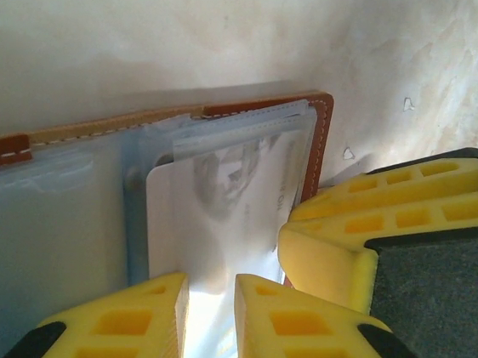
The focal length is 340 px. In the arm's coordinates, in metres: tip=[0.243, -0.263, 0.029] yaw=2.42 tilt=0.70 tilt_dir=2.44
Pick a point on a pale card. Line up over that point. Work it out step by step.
Pale card: at (213, 207)
Where the gripper would land: (200, 279)
Offset right in the image ≈ 0.004 m
Offset up in the image ≈ 0.024 m
Image right, in the arm's axes = (cos(yaw), sin(yaw)) = (cos(2.42), sin(2.42)) = (-0.751, 0.661)
Image up, in the arm's axes = (-sin(yaw), cos(yaw)) = (-0.661, -0.751)
Move = offset right × image right + offset up × image up = 0.004 × (-0.751, 0.661) + 0.024 × (-0.661, -0.751) = (-0.019, -0.015) m
New position = tip + move = (0.243, -0.263) + (-0.019, -0.015) = (0.224, -0.278) m
Distance to move = √((-0.019)² + (-0.015)²) = 0.024 m
Lined up before the move (within 0.02 m)? 0.024 ≥ 0.02, so no
